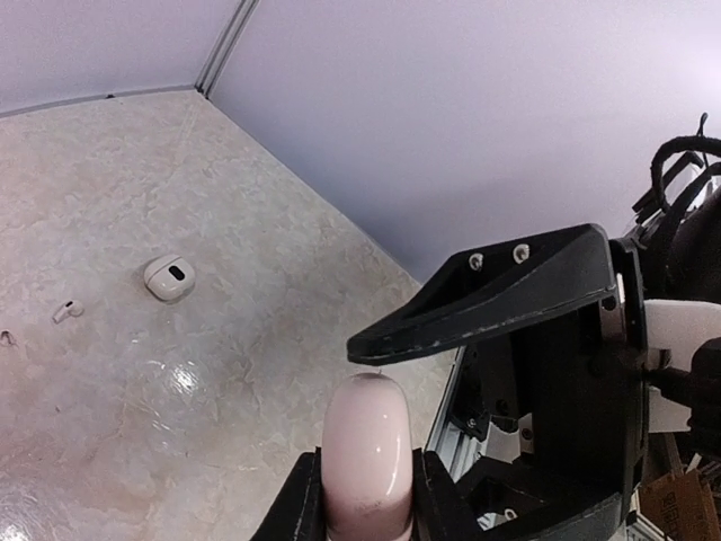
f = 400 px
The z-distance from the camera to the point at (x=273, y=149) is 0.78 m.
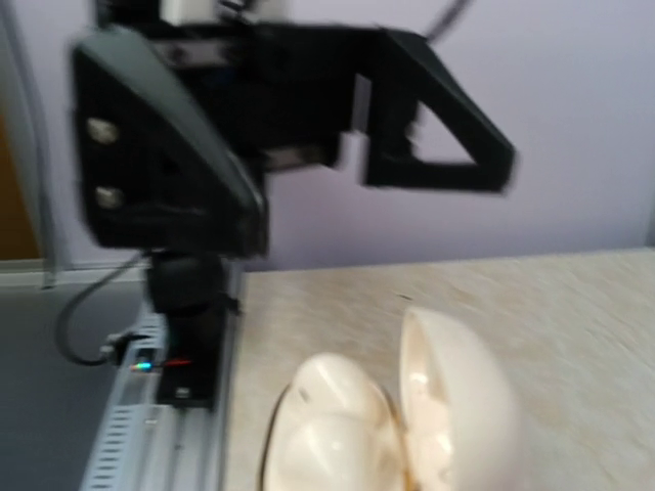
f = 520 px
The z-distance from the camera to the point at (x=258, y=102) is 0.19 m.
